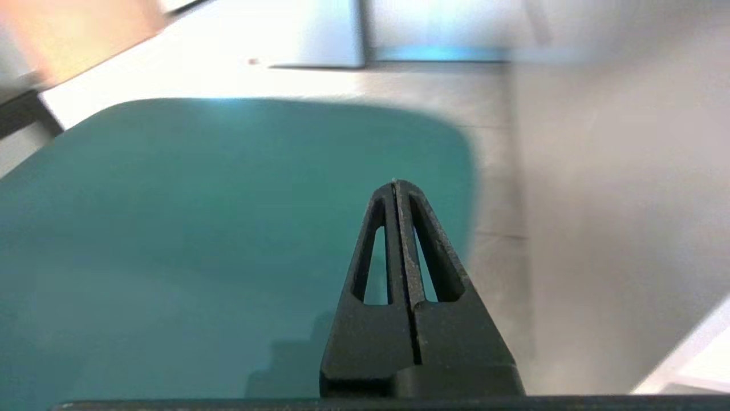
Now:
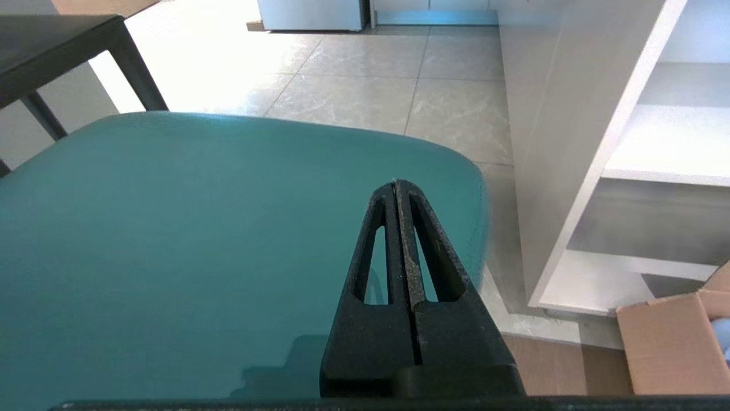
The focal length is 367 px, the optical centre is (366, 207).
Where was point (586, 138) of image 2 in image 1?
[630, 309]
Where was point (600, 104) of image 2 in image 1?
[656, 274]
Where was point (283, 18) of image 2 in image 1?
[284, 54]
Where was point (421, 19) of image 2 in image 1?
[425, 54]
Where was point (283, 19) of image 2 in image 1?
[284, 54]
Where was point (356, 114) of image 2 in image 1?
hidden
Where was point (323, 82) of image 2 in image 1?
hidden
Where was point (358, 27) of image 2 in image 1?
[358, 63]
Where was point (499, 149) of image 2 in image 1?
[507, 217]
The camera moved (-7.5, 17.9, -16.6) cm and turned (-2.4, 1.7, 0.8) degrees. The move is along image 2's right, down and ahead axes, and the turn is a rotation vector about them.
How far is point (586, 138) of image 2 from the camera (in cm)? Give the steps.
In image 1: (630, 309)
Lens distortion: small
With the camera's turn undone = (630, 309) rotated by (2.4, -1.7, -0.8) degrees = (612, 287)
Parallax in y = 287 − 138 = 149 px
Pixels from centre = 287 − 207 = 80 px
Depth = (focal length × move down − pixels from centre × move ahead) / parallax = (367 × 17.9 − 80 × (-16.6)) / 149 = (6569.3 − (-1328)) / 149 = 7897.3 / 149 = 53.0 cm
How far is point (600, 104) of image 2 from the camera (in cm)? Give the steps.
In image 1: (656, 274)
Lens distortion: small
With the camera's turn undone = (656, 274) rotated by (2.4, -1.7, -0.8) degrees = (638, 253)
Parallax in y = 253 − 104 = 149 px
Pixels from centre = 253 − 207 = 46 px
Depth = (focal length × move down − pixels from centre × move ahead) / parallax = (367 × 17.9 − 46 × (-16.6)) / 149 = (6569.3 − (-763.6)) / 149 = 7332.9 / 149 = 49.2 cm
